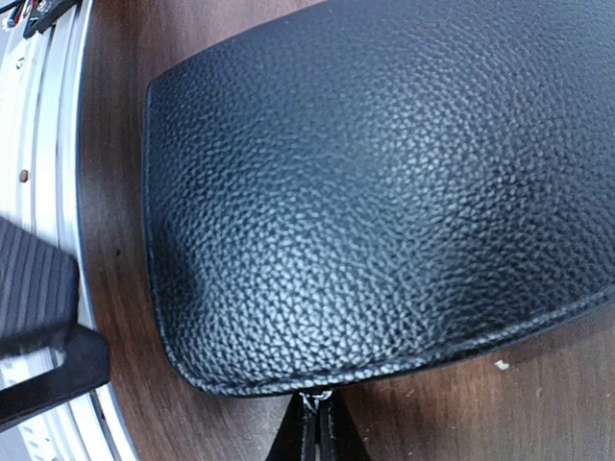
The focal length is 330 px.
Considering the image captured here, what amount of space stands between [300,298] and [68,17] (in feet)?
0.836

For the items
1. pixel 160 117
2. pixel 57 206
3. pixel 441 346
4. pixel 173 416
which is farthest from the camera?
pixel 57 206

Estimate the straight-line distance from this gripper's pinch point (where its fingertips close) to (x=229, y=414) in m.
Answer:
0.036

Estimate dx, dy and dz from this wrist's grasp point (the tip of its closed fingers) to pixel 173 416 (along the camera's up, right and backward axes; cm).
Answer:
(-2.1, -5.7, -1.6)

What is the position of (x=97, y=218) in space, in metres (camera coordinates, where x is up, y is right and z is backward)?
(0.004, -0.096, -0.124)

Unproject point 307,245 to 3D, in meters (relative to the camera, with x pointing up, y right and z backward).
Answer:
(-0.003, -0.001, -0.063)

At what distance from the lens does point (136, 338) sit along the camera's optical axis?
114 mm

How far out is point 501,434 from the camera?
80 millimetres

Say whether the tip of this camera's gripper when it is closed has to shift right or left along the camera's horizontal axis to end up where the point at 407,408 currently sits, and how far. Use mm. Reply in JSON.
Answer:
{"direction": "right", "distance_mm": 28}

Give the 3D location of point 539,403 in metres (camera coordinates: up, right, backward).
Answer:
(-0.058, 0.075, -0.078)

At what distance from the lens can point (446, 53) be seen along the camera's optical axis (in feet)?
0.208

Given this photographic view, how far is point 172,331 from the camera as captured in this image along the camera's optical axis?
6.8cm

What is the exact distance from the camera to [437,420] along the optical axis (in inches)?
3.41

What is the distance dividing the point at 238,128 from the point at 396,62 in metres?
0.039

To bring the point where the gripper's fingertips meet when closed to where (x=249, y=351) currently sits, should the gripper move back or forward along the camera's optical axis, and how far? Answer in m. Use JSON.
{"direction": "back", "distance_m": 0.030}

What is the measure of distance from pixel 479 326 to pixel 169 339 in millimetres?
66

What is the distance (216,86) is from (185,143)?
0.055 feet

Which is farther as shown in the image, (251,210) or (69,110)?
(69,110)

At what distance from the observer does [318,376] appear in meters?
0.058

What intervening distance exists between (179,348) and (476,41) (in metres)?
0.100

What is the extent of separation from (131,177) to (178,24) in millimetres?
75

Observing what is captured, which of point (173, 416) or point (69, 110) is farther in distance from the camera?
point (69, 110)

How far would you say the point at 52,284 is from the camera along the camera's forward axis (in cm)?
4.3

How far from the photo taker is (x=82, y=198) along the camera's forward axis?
0.419 feet

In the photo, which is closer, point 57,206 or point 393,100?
point 393,100

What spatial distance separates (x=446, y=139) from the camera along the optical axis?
60 millimetres

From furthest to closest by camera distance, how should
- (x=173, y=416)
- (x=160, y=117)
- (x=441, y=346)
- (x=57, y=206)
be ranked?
(x=57, y=206) → (x=173, y=416) → (x=160, y=117) → (x=441, y=346)
